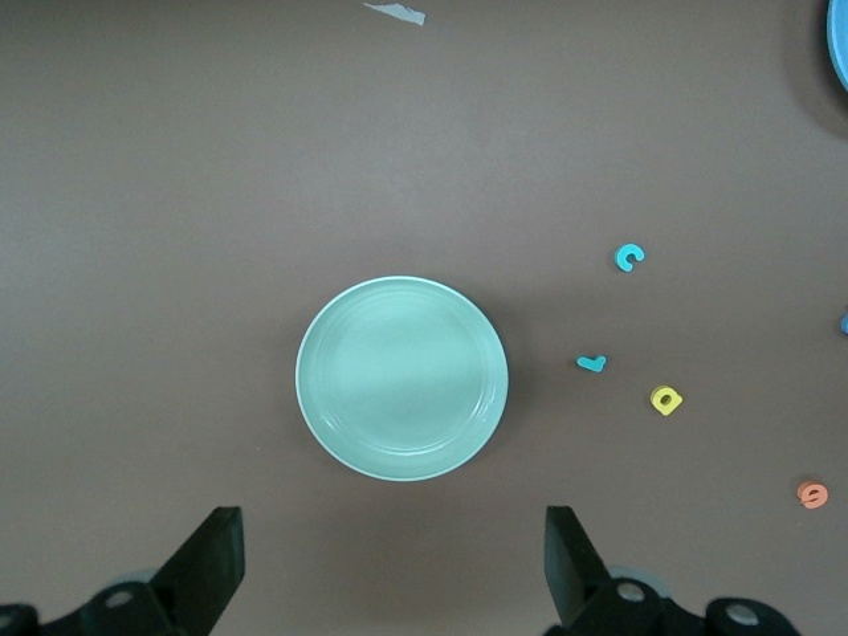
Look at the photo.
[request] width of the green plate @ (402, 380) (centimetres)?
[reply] roughly 19.6 centimetres
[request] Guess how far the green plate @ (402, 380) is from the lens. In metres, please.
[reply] Its depth is about 0.500 metres.
